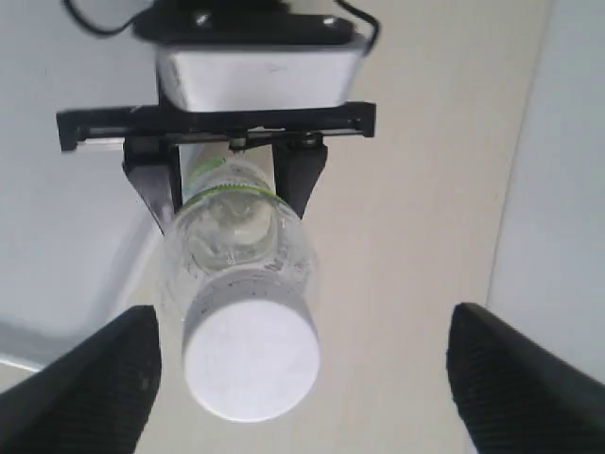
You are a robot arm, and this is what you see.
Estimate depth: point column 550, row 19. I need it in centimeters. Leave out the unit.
50.6

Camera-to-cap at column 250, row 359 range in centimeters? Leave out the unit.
13.5

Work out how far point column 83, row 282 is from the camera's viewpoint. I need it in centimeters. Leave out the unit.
32.5

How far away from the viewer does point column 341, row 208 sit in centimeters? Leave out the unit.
41.9

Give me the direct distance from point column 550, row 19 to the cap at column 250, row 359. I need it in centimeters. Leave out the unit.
52.8

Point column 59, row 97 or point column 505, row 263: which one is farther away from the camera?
point column 505, row 263

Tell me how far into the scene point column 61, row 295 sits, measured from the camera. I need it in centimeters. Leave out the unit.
32.0

